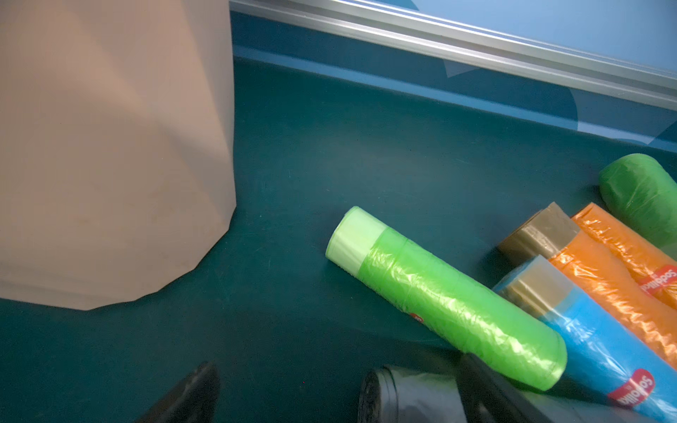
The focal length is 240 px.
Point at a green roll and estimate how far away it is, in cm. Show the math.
Pixel: (485, 326)
Opposite edges: (431, 329), (465, 275)
Span in the image = sqrt((465 - 431)**2 + (329 - 275)**2) = 64 px
True span ~ 3.9 cm
Distance = focal length * true span / span in the image = 240 * 3.9 / 64 = 14.6 cm
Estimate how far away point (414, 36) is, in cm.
28.7
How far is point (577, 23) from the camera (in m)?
0.282
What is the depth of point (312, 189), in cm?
21.6
